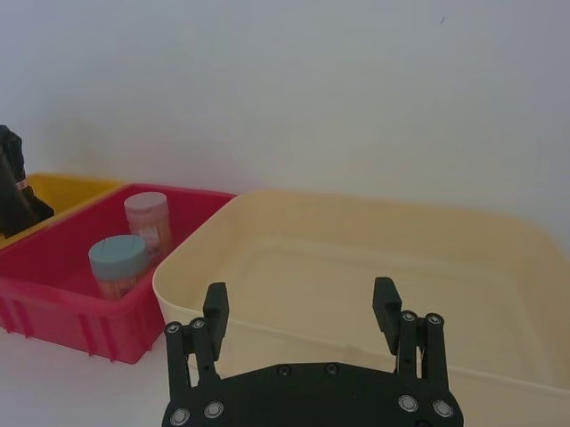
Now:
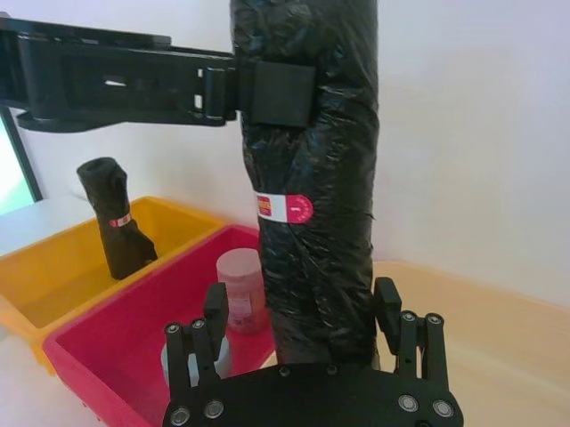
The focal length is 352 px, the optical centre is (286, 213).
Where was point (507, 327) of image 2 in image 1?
[349, 220]
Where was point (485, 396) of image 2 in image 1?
[340, 267]
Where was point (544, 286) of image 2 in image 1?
[365, 184]
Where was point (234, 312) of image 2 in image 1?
[144, 243]
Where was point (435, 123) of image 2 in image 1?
[283, 76]
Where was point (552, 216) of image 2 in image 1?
[361, 133]
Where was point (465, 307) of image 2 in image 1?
[322, 212]
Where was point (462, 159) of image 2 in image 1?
[304, 101]
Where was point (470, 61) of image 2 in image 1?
[298, 31]
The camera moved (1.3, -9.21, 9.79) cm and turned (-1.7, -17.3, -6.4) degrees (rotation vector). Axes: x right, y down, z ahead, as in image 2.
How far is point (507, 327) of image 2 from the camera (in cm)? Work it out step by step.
In image 1: (349, 220)
Lens distortion: small
With the camera's turn undone = (349, 220) rotated by (1.7, 17.3, 6.4) degrees = (468, 224)
Disparity in y = 224 − 327 = -103 px
Pixels from centre = 224 − 213 = 11 px
Depth = (focal length × move down − pixels from centre × move ahead) / disparity = (352 × (-9.21) − 11 × 9.79) / (-103) = (-3241.92 − 107.69) / (-103) = -3349.61 / (-103) = 32.5 cm
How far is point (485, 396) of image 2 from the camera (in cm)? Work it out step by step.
In image 1: (340, 267)
Lens distortion: small
With the camera's turn undone = (340, 267) rotated by (1.7, 17.3, 6.4) degrees = (450, 274)
Disparity in y = 274 − 396 = -122 px
Pixels from centre = 274 − 213 = 61 px
Depth = (focal length × move down − pixels from centre × move ahead) / disparity = (352 × (-9.21) − 61 × 9.79) / (-122) = (-3241.92 − 597.19) / (-122) = -3839.11 / (-122) = 31.5 cm
